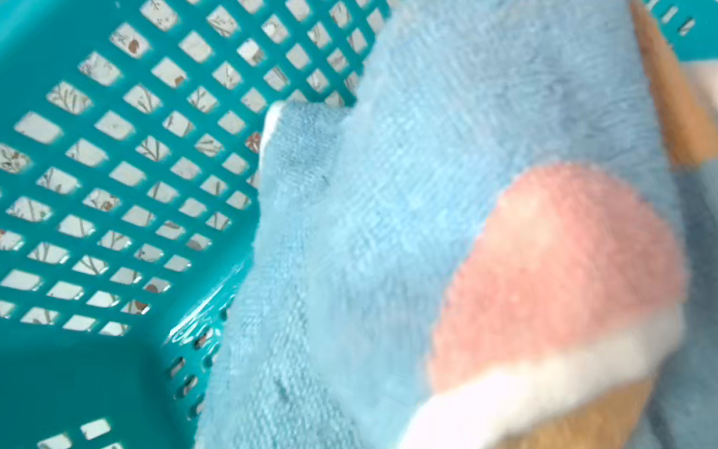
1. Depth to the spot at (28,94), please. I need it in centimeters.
About 13.4 cm.
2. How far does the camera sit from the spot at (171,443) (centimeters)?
The depth is 20.3 cm.
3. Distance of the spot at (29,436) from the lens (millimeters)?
180 mm, roughly.
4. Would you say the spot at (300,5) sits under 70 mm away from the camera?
Nope
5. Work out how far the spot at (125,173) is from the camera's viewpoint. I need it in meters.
0.179 m from the camera.
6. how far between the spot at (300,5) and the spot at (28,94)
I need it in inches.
3.5 in
